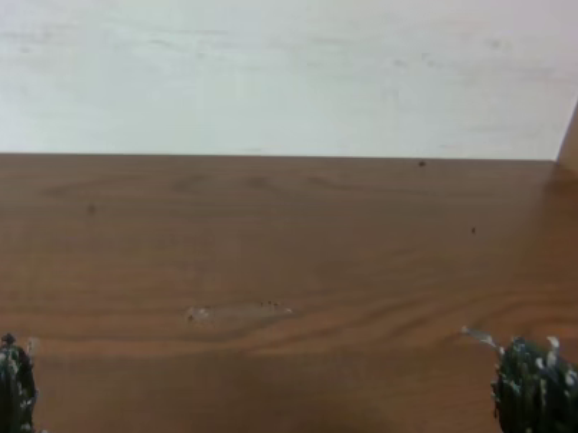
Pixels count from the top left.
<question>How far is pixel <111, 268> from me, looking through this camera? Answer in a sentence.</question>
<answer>The distance between the lens and pixel <111, 268> is 38.7 centimeters.</answer>
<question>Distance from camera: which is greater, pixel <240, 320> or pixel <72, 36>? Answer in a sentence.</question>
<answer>Comparing how far pixel <240, 320> and pixel <72, 36> are from the camera, the farther is pixel <72, 36>.</answer>
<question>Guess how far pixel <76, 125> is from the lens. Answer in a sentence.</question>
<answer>In this image, the depth of pixel <76, 125> is roughly 55.5 centimeters.</answer>
